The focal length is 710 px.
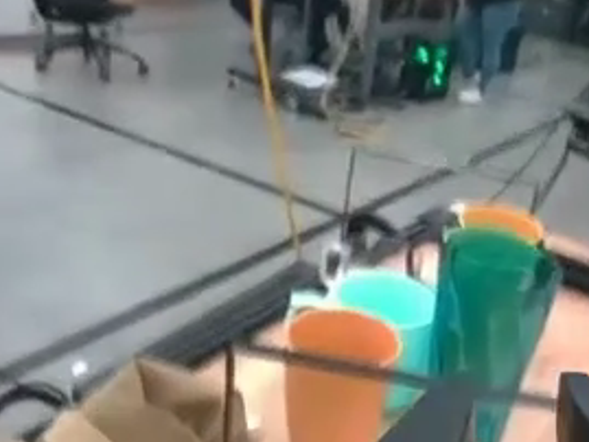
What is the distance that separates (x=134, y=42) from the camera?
19.855 ft

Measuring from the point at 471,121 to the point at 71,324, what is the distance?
375.3 centimetres

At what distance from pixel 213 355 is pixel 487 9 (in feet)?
17.482

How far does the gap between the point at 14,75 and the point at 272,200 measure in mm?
2357

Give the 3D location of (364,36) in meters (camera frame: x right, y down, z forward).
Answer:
(0.522, -1.324, 5.230)

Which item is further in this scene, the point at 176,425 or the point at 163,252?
the point at 163,252

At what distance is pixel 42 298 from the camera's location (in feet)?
8.382

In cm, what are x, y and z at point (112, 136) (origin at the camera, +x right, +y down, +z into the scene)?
(-95.3, -44.6, 421.7)

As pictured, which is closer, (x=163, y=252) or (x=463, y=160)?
(x=163, y=252)

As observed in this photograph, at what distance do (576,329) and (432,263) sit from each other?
217 mm

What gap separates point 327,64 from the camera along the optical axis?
5441mm

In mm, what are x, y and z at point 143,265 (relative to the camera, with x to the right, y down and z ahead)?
(-546, 176, 2833)

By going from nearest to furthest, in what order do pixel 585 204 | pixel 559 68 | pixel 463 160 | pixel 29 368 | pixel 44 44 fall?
pixel 29 368
pixel 585 204
pixel 463 160
pixel 44 44
pixel 559 68

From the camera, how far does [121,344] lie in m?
2.333

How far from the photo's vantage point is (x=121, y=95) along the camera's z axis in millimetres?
4943

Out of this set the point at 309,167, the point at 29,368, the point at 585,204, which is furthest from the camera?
the point at 309,167

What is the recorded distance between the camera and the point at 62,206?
3.268m

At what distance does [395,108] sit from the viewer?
550.1 cm

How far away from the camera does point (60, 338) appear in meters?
2.340

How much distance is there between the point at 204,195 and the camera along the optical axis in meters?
3.543

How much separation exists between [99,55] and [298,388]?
5.341 meters

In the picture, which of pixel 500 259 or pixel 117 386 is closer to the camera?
pixel 117 386

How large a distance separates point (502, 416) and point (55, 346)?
1991mm
